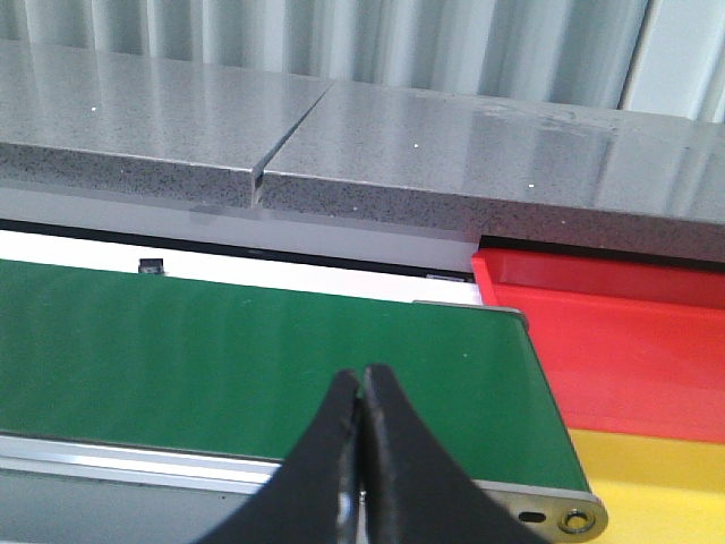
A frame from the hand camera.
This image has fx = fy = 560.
Q1. After the gripper moves 23 centimetres in its pointing direction, are the fingertips beyond the point level with the yellow tray @ (x=660, y=487)?
A1. yes

Q2. would the yellow tray @ (x=660, y=487) travel farther from the camera or closer to it on its way to the red tray @ (x=628, y=334)?
A2. farther

Q3. To get to the yellow tray @ (x=660, y=487), does the red tray @ (x=628, y=334) need to travel up or down in the frame?
A3. down

